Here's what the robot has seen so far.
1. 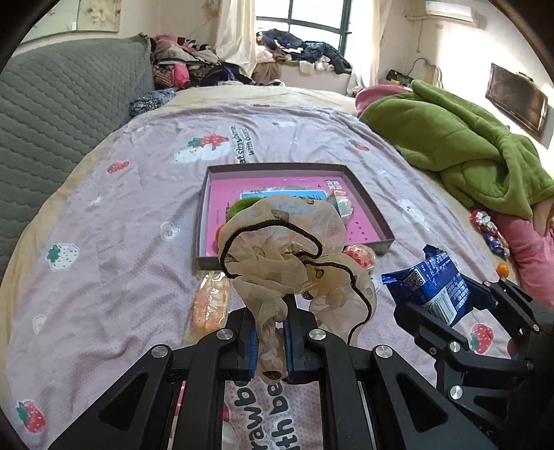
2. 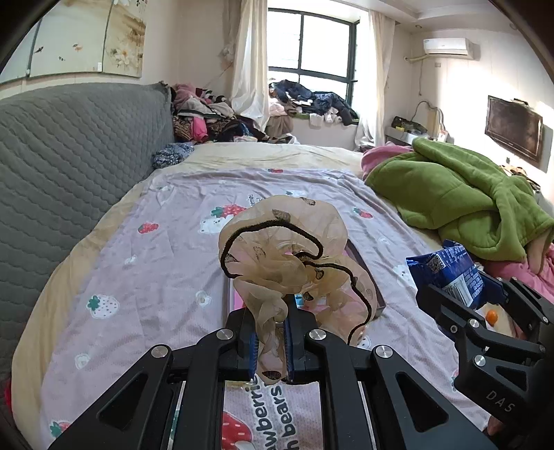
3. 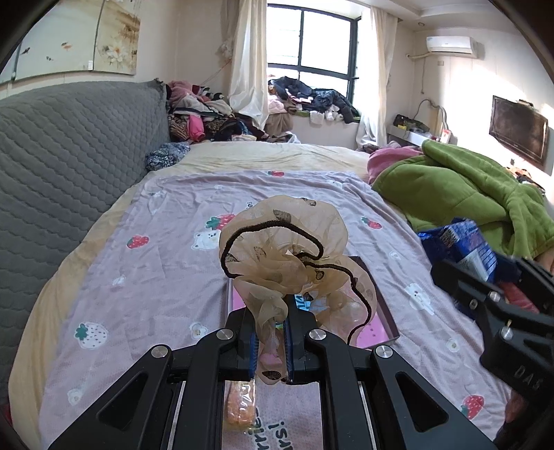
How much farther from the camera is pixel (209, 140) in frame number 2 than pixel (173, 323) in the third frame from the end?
57.6 inches.

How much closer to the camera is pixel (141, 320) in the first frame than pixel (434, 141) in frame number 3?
17.9 inches.

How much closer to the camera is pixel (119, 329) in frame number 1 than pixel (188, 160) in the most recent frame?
36.7 inches.

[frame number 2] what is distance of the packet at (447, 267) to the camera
4.1 inches.

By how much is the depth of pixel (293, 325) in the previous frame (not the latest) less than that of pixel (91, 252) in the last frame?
14.4 inches.

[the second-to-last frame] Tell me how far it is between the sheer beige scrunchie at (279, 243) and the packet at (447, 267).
4.4 inches.

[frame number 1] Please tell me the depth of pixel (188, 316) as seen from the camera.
9.0 inches.

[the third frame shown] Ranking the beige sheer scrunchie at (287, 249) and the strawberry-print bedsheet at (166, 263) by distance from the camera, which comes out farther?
The strawberry-print bedsheet.

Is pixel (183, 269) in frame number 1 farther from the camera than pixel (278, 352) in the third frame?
Yes.

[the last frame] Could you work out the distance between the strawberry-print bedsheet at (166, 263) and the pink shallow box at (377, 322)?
18.8 inches.

